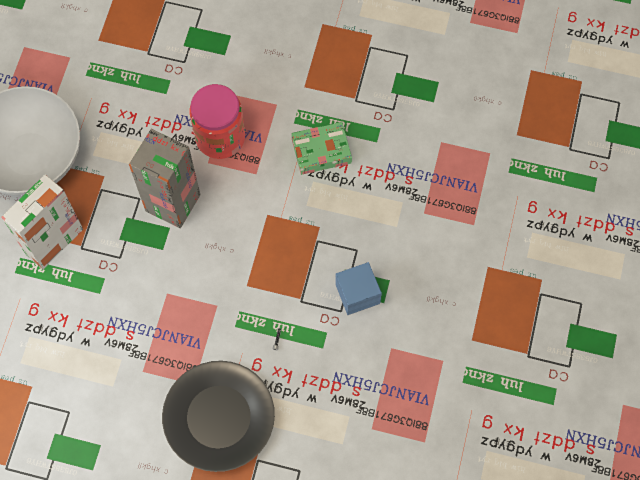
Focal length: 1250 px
> How wide is the jar at (217,121), for grasping purposes? Use cm. Round it. Spell it out.
Eight centimetres
> width of the cube at (358,288)? Use cm. Round it. Spell it out.
Six centimetres
> How much is the width of the plate at (218,416)? Use cm. Round it. Spell it out.
Eighteen centimetres
> Give me the range from the camera to the cube at (358,288). Use cm. Round it. Spell it out.
One hundred ninety-nine centimetres
